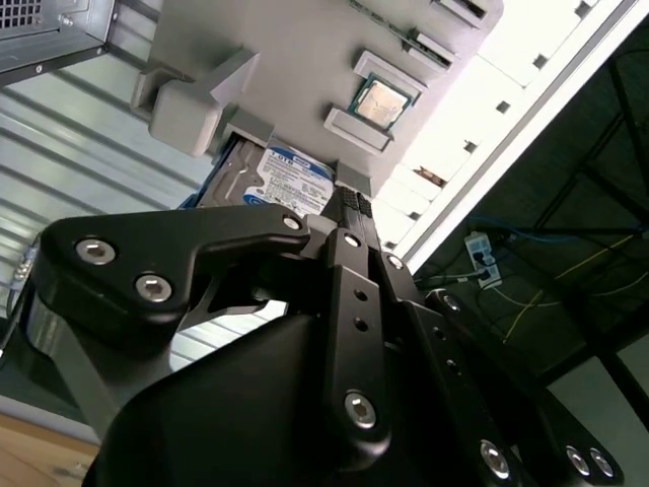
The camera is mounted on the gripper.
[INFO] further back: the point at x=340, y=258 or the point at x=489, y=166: The point at x=489, y=166
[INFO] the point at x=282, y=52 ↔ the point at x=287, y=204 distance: 4.9in
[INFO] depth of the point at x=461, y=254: 54.0in
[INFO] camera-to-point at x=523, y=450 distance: 3.5in
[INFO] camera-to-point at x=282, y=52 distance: 11.9in
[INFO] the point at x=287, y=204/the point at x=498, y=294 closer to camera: The point at x=287, y=204
